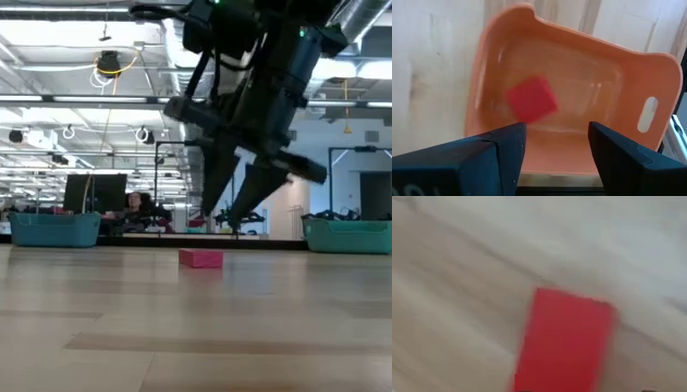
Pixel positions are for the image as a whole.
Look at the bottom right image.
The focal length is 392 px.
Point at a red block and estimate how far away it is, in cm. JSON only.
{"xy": [564, 369], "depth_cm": 14.4}
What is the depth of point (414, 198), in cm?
17.5
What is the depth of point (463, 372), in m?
0.169
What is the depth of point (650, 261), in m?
0.150
